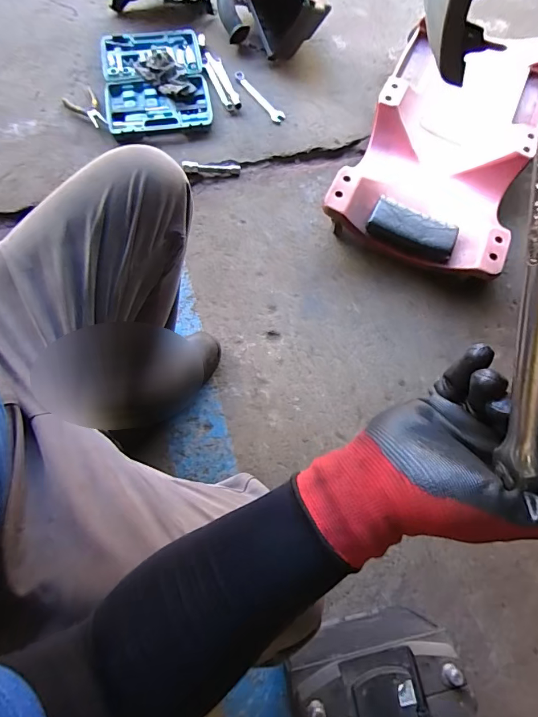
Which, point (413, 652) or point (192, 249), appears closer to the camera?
point (413, 652)

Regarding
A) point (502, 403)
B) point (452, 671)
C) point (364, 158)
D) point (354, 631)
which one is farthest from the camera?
point (364, 158)

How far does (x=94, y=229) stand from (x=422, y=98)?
3.524 ft

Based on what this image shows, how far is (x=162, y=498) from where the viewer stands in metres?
0.39

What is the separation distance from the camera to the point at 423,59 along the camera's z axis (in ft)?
3.82

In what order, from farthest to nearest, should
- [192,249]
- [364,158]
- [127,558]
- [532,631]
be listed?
[364,158], [192,249], [532,631], [127,558]

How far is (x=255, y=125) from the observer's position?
3.643ft

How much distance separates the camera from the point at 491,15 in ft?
4.29

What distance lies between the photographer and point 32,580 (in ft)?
1.16

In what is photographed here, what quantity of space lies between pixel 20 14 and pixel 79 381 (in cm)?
134.5

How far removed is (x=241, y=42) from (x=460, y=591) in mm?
1542

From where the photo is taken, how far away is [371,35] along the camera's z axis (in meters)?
1.28

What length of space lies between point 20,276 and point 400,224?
29.97 inches

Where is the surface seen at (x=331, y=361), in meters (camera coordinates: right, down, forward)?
(0.139, 0.006, 0.883)

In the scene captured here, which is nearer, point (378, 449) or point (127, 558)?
point (378, 449)

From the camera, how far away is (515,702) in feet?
2.19

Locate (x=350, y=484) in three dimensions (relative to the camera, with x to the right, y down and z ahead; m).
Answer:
(0.050, 0.078, 0.247)

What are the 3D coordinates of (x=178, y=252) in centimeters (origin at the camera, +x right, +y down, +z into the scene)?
(-12.3, -14.5, 54.5)

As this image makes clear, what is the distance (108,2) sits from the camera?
126.6cm

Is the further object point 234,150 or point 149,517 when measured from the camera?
point 234,150

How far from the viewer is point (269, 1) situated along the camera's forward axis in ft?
3.85

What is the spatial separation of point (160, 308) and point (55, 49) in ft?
3.49

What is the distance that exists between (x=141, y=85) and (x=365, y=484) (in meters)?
1.28
